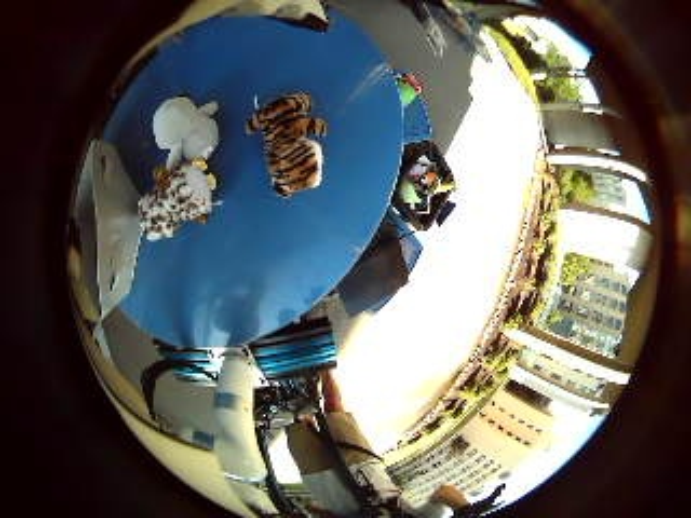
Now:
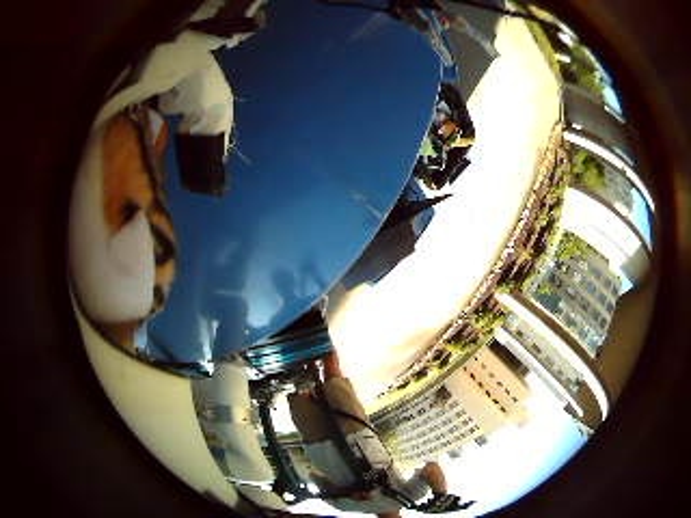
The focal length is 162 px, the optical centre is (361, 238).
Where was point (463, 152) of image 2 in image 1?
[445, 196]
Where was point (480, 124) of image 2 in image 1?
[460, 170]
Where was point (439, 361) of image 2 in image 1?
[452, 410]
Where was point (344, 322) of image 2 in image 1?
[347, 367]
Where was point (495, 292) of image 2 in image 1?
[503, 329]
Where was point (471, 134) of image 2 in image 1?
[451, 180]
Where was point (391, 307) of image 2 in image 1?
[396, 352]
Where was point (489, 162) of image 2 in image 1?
[474, 204]
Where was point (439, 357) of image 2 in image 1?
[452, 406]
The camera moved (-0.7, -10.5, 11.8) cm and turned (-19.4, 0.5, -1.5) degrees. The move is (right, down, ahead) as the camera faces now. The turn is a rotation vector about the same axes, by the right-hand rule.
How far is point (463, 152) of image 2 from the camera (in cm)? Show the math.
Match in image 1: (445, 196)
Lens distortion: too large to triangulate
Estimated depth ≈ 79.5 cm
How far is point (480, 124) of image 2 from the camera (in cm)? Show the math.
Match in image 1: (460, 170)
Lens distortion: too large to triangulate
Estimated depth ≈ 120.9 cm
